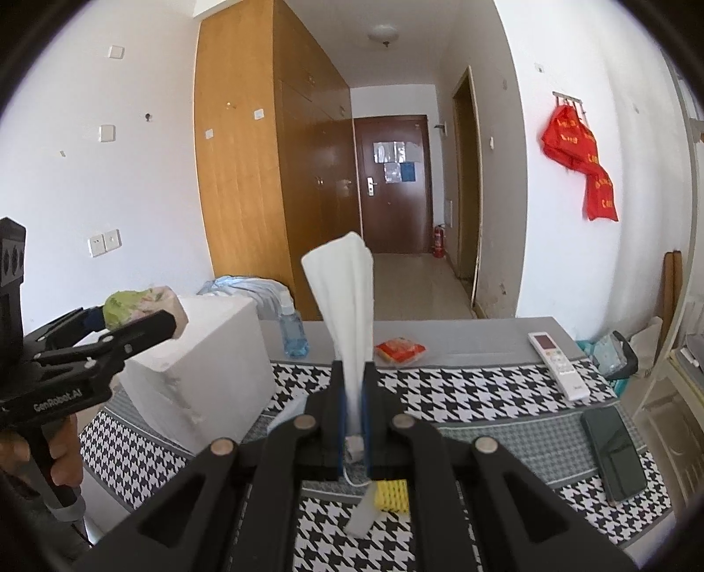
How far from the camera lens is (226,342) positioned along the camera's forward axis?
0.966 feet

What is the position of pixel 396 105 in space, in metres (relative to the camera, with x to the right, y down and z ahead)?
(0.612, -2.711, 3.025)

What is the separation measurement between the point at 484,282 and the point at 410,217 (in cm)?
208.1

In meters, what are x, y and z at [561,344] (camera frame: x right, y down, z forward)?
(0.426, 0.092, 0.424)

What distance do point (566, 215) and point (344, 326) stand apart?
57.76 inches

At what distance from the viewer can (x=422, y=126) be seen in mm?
3086

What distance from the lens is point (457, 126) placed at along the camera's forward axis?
2.114m

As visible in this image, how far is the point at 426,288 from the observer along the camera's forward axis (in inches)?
103.93

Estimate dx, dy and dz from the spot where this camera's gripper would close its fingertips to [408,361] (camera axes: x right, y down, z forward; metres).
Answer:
(0.092, 0.066, 0.303)

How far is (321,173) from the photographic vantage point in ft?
6.677

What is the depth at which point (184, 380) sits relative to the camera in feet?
0.739

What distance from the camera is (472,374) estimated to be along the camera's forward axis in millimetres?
399

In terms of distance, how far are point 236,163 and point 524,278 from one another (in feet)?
5.582

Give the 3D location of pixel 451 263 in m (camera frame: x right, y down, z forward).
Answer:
(1.221, -0.440, 3.165)

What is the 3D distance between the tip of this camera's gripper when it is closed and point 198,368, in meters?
0.206

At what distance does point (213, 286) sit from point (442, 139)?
3209 mm

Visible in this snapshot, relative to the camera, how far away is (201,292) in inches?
58.20

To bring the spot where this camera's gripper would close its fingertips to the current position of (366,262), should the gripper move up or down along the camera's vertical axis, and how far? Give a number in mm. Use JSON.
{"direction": "up", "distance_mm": 58}

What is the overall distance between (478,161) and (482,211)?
0.398 metres

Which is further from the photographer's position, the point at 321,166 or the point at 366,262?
the point at 321,166

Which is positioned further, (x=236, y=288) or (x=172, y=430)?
(x=236, y=288)

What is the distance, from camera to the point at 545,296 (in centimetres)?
120.1

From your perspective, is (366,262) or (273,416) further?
(273,416)

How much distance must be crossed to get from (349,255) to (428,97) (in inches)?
159.30

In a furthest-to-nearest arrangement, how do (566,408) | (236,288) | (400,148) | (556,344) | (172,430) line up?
1. (400,148)
2. (236,288)
3. (556,344)
4. (566,408)
5. (172,430)

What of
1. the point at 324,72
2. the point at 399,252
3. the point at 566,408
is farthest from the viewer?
the point at 399,252

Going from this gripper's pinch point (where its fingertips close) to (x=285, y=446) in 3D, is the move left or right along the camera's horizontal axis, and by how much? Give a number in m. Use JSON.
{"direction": "left", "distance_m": 0.019}
